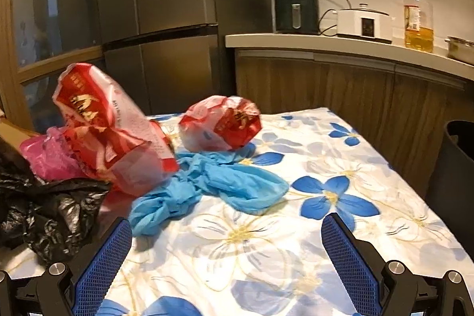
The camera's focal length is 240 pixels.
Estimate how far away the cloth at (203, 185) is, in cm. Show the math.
Physical size ≈ 13.3 cm
Edges: (135, 200), (271, 172)
Size in pixels = √((271 − 135)² + (200 − 172)²) = 139 px
Depth = focal length × physical size ÷ size in pixels = 240 × 13.3 ÷ 139 = 23.0 cm
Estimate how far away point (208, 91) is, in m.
0.899
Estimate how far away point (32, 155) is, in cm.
19.1
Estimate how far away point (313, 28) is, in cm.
98.9
